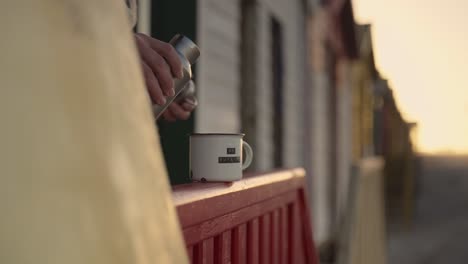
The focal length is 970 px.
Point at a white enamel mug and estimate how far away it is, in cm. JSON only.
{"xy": [218, 157], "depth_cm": 166.6}
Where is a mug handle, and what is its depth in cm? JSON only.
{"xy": [247, 155], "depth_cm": 184.2}
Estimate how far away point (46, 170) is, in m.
0.895
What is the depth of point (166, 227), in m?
0.950
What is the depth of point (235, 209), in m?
1.643
